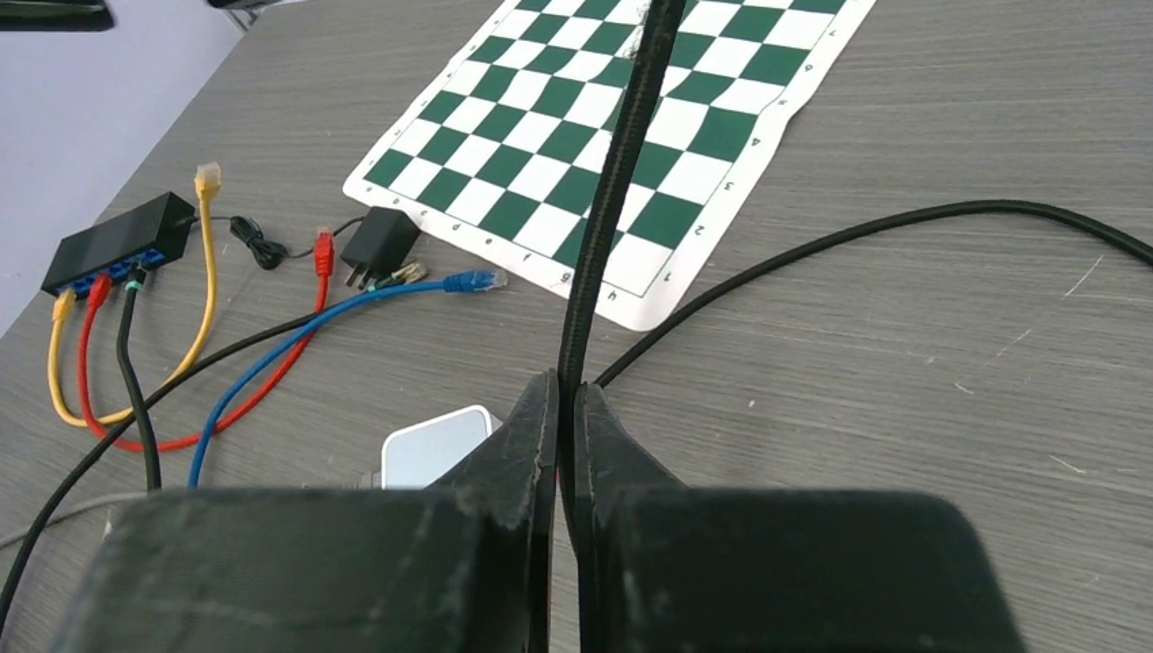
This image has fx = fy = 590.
### Because of the black adapter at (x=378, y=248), which side of the frame is the risky lane, right or left?
left

### Suppose you trimmed away the right half of the picture. Would most of the black adapter remain?
yes

